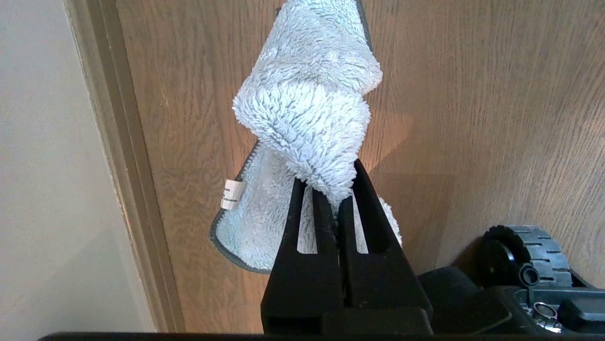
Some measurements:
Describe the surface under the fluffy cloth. Brown wood-grain floor
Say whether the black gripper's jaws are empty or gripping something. Gripping something
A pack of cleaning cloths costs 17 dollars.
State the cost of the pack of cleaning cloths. The pack of cleaning cloths costs 17 dollars.
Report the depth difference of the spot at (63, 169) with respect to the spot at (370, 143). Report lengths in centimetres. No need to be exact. -13cm.
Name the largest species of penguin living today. The emperor penguin
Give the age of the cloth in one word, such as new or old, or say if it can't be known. Unknown
